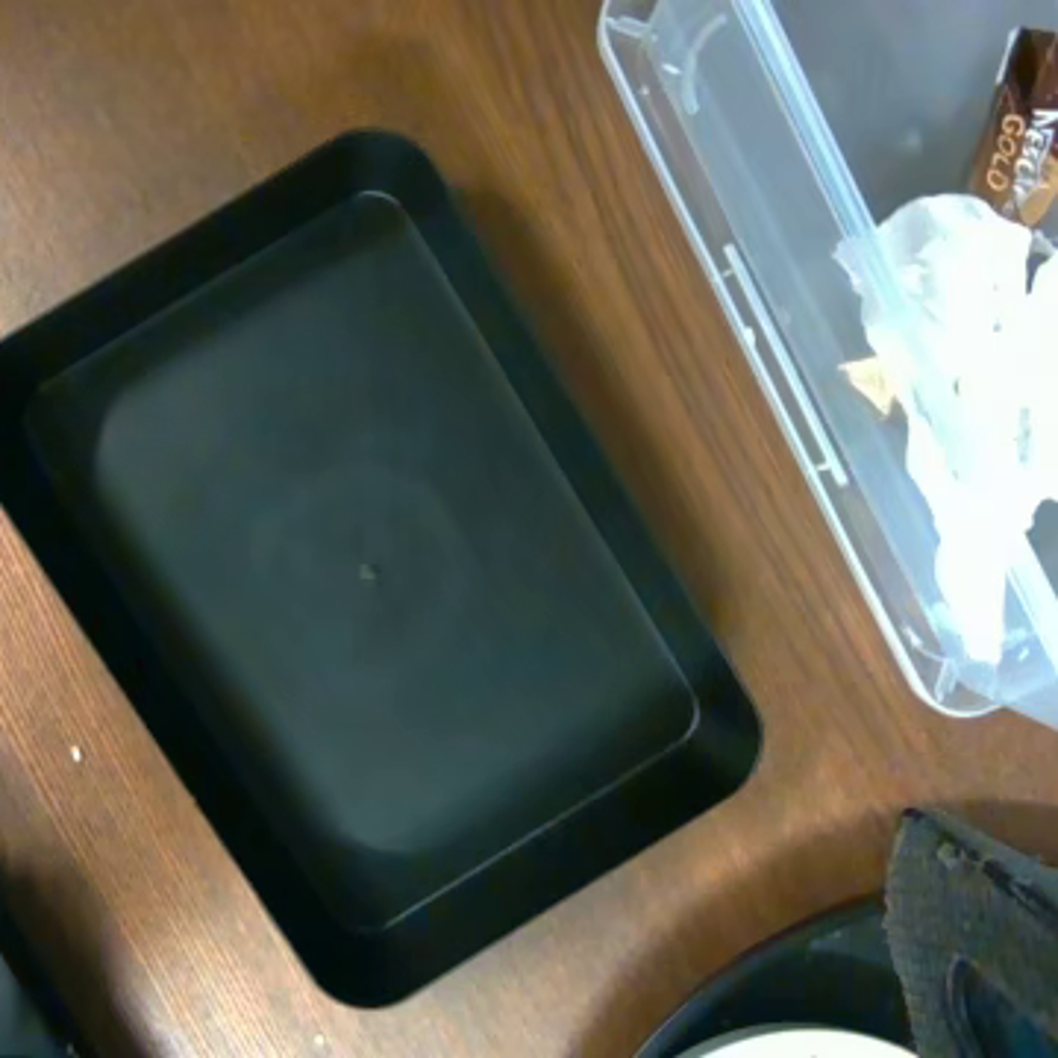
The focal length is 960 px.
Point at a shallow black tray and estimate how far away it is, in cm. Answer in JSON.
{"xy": [283, 445], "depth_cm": 36.2}
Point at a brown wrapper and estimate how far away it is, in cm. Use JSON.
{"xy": [1053, 74], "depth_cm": 35.4}
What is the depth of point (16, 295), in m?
0.352
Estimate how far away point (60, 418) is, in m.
0.356
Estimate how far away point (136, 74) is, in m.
0.351
